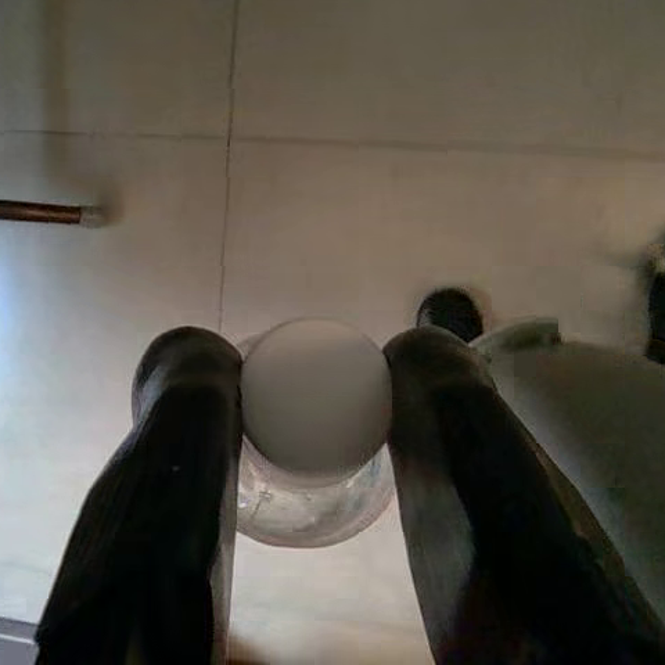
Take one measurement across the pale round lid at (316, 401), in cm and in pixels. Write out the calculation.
Physical size ≈ 2.5 cm
Edges: (316, 320), (316, 477)
Size in pixels = 477 − 320 = 157 px
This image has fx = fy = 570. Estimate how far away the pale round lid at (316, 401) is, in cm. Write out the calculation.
Depth = focal length × physical size / size in pixels = 570 × 2.5 / 157 = 9.1 cm
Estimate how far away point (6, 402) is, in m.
0.78
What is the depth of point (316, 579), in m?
0.73
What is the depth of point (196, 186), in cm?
66.3
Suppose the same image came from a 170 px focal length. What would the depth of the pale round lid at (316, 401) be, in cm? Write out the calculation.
Depth = focal length × physical size / size in pixels = 170 × 2.5 / 157 = 2.7 cm
